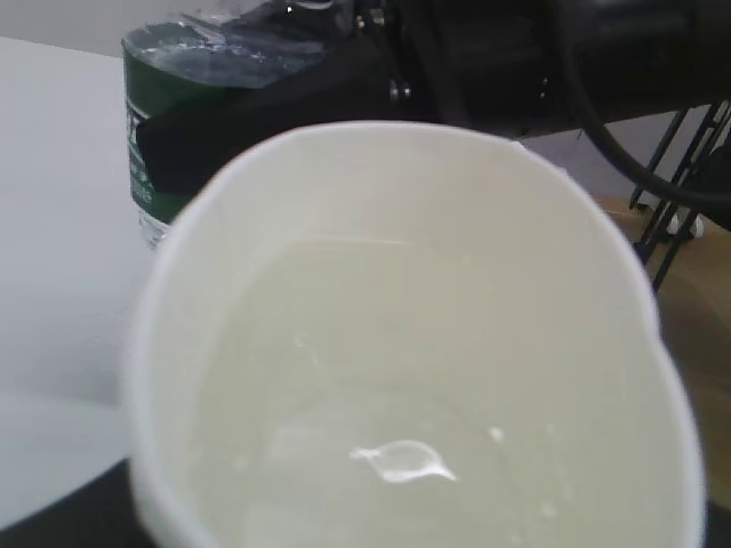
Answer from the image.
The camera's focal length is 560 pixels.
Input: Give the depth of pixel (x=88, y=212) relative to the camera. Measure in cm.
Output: 30.4
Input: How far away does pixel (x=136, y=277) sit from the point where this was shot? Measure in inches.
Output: 10.6
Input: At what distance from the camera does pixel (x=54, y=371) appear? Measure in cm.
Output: 21.9
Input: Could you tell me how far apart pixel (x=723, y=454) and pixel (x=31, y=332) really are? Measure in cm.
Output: 142.4
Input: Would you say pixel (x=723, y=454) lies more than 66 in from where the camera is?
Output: No.
